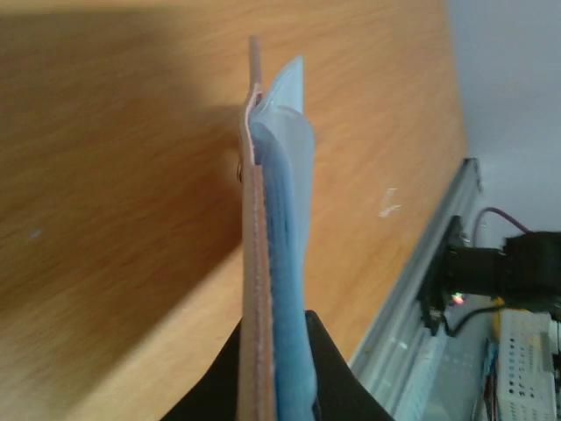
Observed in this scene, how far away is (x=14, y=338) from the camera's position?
0.112 metres

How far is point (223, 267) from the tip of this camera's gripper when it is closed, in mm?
91

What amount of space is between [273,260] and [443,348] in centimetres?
48.5

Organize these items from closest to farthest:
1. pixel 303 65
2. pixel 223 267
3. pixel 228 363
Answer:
pixel 228 363
pixel 223 267
pixel 303 65

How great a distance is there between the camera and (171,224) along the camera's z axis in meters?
0.159

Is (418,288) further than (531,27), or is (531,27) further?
(531,27)

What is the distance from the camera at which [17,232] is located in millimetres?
114

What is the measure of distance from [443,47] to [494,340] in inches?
22.49

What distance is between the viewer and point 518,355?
0.641 metres

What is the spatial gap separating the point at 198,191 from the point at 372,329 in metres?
0.220

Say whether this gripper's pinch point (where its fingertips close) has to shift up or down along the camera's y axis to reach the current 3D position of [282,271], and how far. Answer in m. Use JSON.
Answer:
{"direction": "up", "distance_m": 0.021}

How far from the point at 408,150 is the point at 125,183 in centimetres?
33.6

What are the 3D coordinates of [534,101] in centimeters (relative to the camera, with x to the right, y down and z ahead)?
(43.3, -18.0, 57.3)

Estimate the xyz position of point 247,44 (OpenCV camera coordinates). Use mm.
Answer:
(-18, -96, 201)

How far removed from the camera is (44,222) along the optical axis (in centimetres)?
12.0

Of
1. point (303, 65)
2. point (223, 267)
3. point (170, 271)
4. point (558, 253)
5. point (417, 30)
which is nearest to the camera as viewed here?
point (170, 271)

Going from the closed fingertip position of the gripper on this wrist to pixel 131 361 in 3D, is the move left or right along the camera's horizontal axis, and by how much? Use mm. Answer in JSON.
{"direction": "left", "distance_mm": 62}

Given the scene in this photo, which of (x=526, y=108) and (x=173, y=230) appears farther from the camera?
(x=526, y=108)

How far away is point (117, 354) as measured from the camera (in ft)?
0.451

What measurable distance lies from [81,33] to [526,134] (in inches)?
27.68

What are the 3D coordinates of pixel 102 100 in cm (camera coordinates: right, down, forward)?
(-7.0, -4.3, 13.7)

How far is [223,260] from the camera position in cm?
18.2

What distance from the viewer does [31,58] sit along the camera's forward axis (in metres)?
0.119

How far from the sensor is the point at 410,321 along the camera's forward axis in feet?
1.245

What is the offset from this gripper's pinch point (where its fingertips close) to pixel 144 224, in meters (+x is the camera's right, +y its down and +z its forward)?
(-0.059, -0.026, 0.053)

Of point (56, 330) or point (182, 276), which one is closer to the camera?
point (56, 330)

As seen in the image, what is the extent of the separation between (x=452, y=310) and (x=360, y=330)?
0.912 ft
